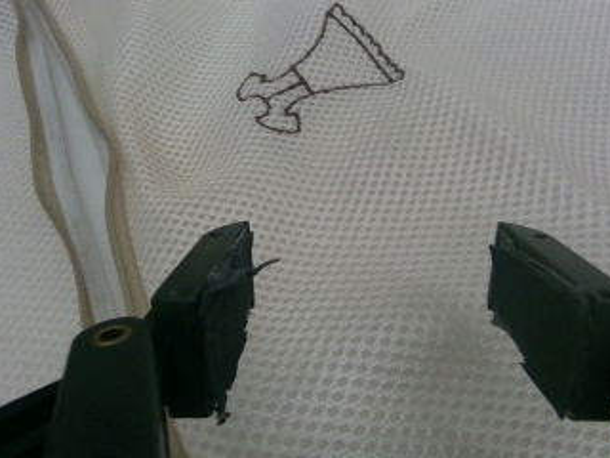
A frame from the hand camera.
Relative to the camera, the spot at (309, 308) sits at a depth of 0.150 m.
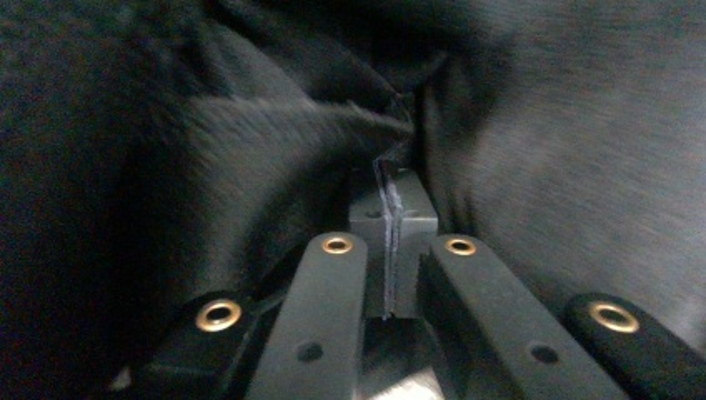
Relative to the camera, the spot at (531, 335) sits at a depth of 0.055 m.
